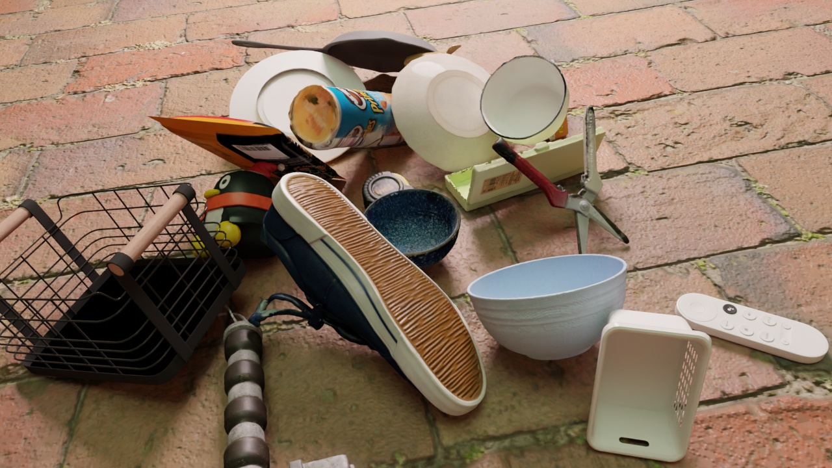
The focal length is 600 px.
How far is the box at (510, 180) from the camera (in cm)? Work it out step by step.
Opposite edges: (448, 191), (603, 138)
Physical span ~ 21.3 cm
Span in the image = sqrt((603 - 448)**2 + (191 - 138)**2) = 164 px
Distance = focal length * physical span / span in the image = 600 * 21.3 / 164 = 77.9 cm
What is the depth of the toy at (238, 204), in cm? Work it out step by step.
Opposite edges: (258, 162), (258, 258)
Physical span ~ 11.5 cm
Span in the image = 258 - 162 = 96 px
Distance = focal length * physical span / span in the image = 600 * 11.5 / 96 = 71.9 cm
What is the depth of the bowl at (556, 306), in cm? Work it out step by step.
Opposite edges: (466, 291), (627, 266)
Physical span ~ 15.7 cm
Span in the image = sqrt((627 - 466)**2 + (291 - 266)**2) = 163 px
Distance = focal length * physical span / span in the image = 600 * 15.7 / 163 = 57.8 cm
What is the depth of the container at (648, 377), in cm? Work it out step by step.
Opposite edges: (661, 313), (639, 457)
Physical span ~ 12.3 cm
Span in the image = sqrt((661 - 639)**2 + (457 - 313)**2) = 146 px
Distance = focal length * physical span / span in the image = 600 * 12.3 / 146 = 50.5 cm
